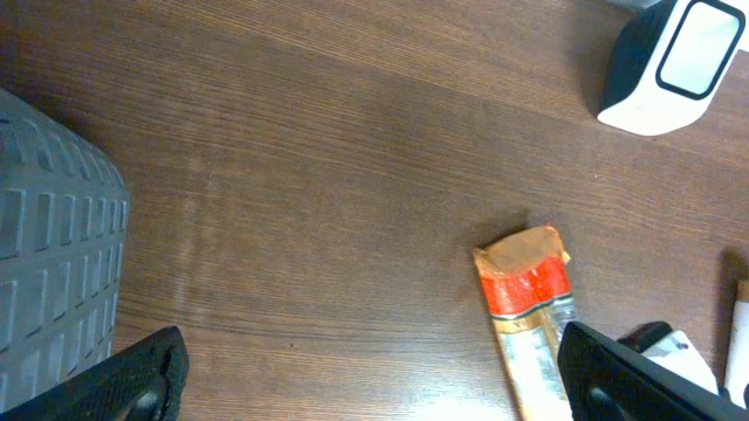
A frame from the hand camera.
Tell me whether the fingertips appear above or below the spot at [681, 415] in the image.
above

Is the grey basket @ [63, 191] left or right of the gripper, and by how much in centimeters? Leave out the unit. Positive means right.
-15.6

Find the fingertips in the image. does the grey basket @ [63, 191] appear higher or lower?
higher

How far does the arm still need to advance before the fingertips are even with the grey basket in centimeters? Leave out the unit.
10.2

